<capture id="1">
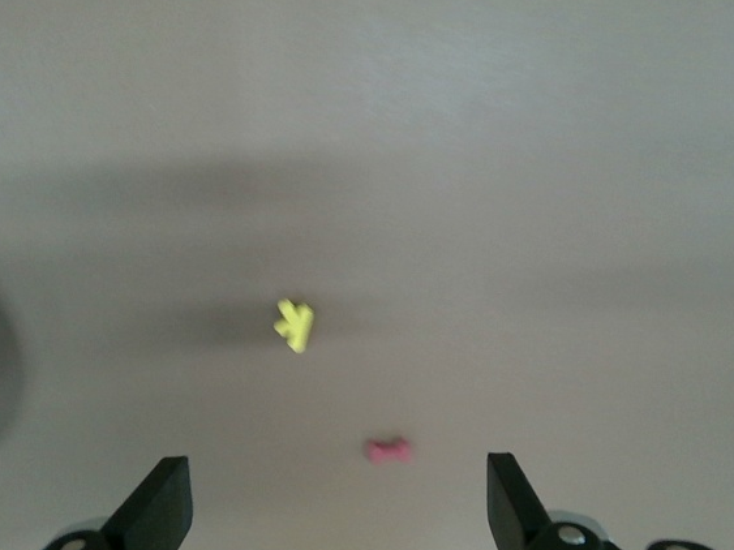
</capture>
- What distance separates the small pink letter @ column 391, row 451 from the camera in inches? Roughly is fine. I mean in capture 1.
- 16 inches.
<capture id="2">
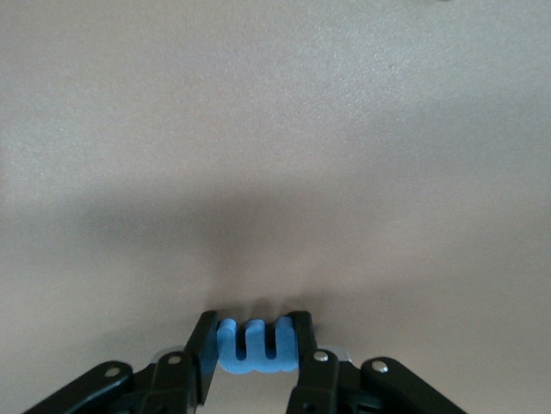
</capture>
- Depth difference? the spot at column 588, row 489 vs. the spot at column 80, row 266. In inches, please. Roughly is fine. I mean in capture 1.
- 3 inches.
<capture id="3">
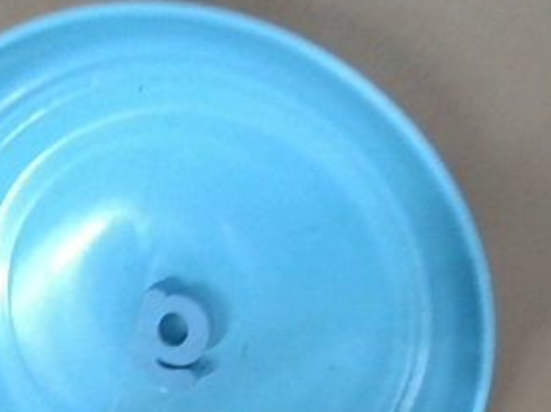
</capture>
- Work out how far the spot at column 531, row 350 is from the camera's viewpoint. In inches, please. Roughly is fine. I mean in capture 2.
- 6 inches.
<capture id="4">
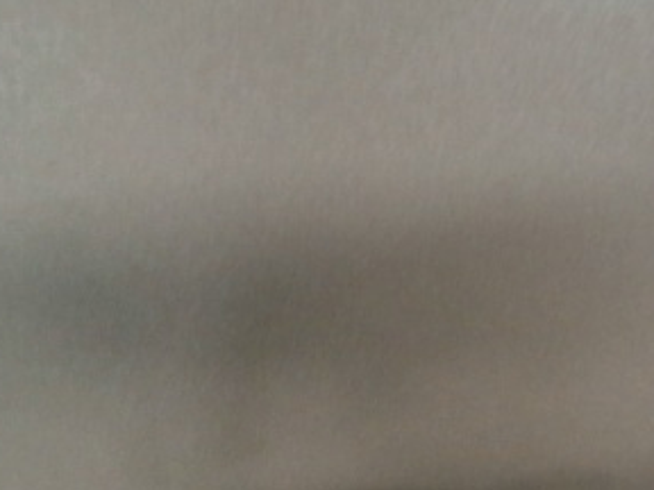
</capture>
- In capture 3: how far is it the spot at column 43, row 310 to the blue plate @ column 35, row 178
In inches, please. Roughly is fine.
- 2 inches.
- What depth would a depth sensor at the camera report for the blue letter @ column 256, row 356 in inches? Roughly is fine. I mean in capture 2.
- 6 inches.
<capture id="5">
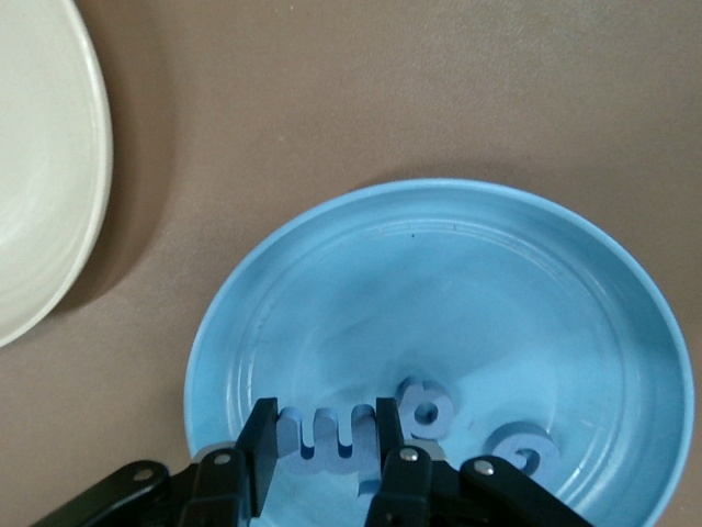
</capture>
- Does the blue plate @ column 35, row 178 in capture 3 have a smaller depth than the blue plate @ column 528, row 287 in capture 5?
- No.
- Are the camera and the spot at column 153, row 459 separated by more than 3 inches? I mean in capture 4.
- Yes.
